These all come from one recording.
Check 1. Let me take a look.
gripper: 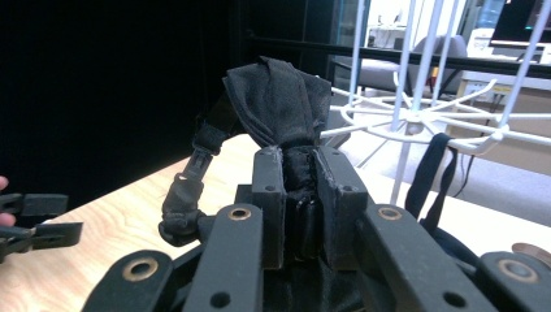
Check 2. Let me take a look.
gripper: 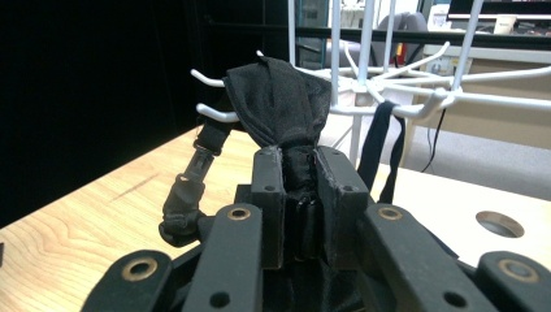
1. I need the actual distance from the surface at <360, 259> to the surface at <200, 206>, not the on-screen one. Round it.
0.3 meters
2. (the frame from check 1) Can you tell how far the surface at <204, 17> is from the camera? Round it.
1.3 meters
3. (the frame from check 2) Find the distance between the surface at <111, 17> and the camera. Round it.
1.0 meters
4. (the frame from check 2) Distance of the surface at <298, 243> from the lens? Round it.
0.1 meters
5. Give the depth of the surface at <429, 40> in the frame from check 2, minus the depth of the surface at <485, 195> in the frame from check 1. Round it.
-0.7 meters
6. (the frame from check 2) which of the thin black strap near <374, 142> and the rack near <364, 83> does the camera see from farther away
The rack
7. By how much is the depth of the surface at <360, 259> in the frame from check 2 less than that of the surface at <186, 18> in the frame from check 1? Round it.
1.1 meters
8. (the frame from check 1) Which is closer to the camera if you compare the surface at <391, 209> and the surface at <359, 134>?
The surface at <391, 209>
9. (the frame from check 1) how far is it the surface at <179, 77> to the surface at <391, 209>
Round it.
1.3 meters
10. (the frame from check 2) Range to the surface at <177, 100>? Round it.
1.4 meters
